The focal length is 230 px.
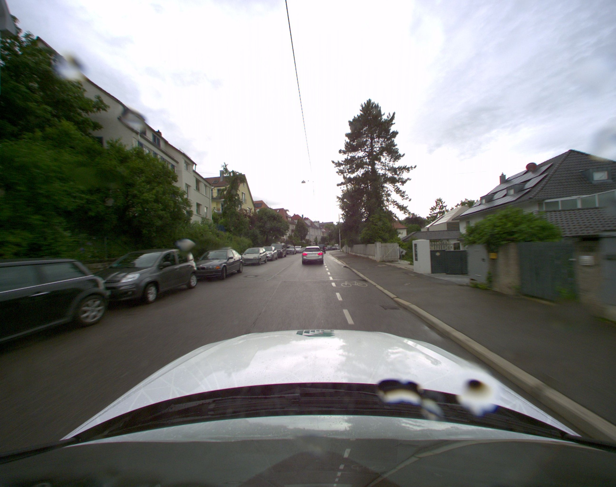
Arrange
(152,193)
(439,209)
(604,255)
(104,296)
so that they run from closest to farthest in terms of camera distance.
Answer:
(604,255), (104,296), (152,193), (439,209)

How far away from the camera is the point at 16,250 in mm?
6362

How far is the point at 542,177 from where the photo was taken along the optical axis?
20747 mm

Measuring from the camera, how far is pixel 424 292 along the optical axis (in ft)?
21.8

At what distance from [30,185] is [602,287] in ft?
44.4

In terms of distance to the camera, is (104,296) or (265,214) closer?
(104,296)

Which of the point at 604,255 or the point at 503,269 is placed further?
the point at 503,269

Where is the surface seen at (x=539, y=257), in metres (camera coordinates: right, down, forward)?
(4.93, 0.33, 5.01)

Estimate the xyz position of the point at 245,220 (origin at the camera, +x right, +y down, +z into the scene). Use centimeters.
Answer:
(-941, -297, 3238)

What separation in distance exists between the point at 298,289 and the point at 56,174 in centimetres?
885

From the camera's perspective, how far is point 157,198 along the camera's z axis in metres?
12.4

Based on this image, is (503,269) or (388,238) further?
(388,238)

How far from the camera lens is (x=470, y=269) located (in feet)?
23.0

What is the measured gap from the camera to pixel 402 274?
10597 millimetres

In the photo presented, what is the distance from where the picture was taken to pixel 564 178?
1941 centimetres

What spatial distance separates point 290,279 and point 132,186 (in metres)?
9.52

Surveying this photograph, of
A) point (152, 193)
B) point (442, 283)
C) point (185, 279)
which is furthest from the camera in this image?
point (152, 193)

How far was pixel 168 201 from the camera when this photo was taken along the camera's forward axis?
12.6m

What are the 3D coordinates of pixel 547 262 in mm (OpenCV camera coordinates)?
(4894, 414, 4799)

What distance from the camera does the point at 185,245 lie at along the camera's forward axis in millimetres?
14696

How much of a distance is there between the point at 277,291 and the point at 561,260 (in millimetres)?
7012

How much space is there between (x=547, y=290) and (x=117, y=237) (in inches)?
700

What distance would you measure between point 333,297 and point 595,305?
5.06 meters
